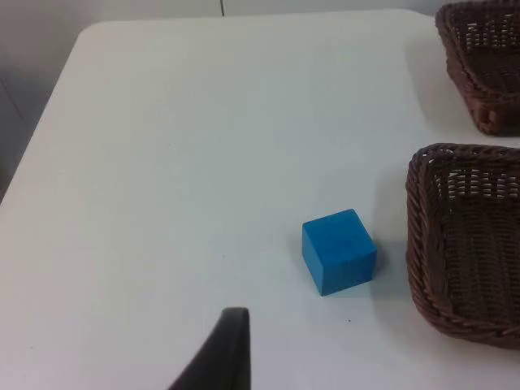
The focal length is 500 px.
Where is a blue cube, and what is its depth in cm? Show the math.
Location: (338, 248)
Edges: (327, 216), (351, 286)
Size in the image = √((351 - 327)² + (286 - 216)²) = 74 px
Actual size ≈ 6.5 cm
Distance from the camera = focal length × actual size / size in the image = 500 × 6.5 / 74 = 43.9 cm
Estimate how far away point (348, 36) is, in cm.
69.9
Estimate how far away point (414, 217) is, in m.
0.412
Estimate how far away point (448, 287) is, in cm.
42.4
